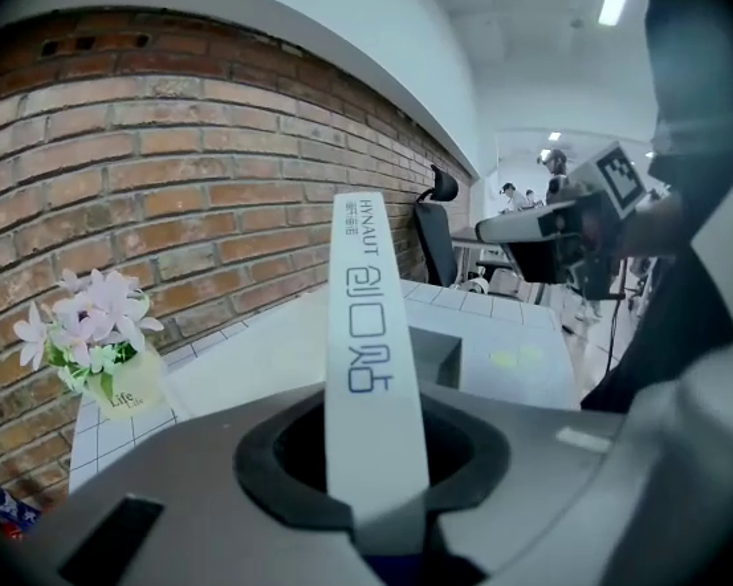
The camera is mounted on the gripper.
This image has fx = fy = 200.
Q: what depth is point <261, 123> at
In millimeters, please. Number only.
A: 337
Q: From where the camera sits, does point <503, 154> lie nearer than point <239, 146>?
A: nope
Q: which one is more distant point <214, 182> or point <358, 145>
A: point <358, 145>
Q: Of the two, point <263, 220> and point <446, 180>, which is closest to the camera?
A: point <263, 220>
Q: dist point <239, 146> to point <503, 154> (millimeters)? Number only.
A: 4586
